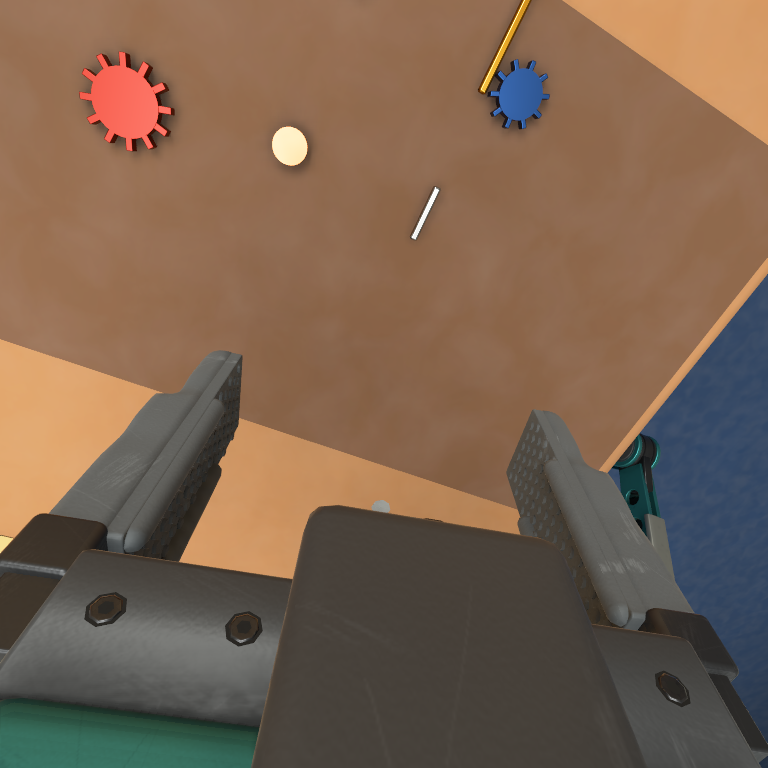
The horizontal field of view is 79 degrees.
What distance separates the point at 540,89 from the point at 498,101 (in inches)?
0.96

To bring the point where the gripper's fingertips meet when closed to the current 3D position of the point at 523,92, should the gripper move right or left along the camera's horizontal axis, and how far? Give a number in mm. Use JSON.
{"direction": "right", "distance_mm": 80}

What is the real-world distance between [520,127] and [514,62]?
3.3cm

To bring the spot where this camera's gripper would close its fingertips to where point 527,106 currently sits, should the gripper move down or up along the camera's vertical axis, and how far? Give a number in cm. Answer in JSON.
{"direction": "up", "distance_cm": 17.2}

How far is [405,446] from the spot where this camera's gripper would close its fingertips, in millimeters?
228

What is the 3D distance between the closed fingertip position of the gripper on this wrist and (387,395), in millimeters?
201

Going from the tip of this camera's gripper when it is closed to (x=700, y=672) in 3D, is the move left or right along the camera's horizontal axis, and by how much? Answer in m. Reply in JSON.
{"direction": "right", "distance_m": 0.048}

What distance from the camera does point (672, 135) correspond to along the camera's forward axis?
0.961ft

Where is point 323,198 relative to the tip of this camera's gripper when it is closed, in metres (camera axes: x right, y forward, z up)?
(-0.037, 0.133, 0.126)

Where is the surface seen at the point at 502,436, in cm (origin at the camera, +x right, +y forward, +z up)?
(9.8, 38.6, -4.3)

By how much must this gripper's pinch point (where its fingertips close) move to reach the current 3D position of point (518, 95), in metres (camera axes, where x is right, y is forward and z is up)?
(0.078, 0.111, 0.177)

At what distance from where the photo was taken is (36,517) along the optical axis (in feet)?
0.262

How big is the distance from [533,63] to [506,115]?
29 mm

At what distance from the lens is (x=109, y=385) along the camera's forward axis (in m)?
0.335

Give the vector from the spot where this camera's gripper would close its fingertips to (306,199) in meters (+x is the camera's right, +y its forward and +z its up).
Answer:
(-0.048, 0.132, 0.126)

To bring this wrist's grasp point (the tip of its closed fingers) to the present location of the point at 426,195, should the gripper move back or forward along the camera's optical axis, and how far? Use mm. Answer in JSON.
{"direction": "forward", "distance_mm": 138}

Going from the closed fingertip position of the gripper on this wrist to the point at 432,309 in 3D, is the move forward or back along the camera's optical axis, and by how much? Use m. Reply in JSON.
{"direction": "forward", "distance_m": 0.172}

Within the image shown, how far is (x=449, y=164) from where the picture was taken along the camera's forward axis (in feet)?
0.947

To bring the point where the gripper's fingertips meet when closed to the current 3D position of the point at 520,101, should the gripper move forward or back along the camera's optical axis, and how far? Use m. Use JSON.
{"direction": "forward", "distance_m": 0.113}

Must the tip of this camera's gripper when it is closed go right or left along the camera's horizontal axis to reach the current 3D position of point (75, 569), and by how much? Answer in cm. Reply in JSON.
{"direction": "left", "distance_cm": 4.2}
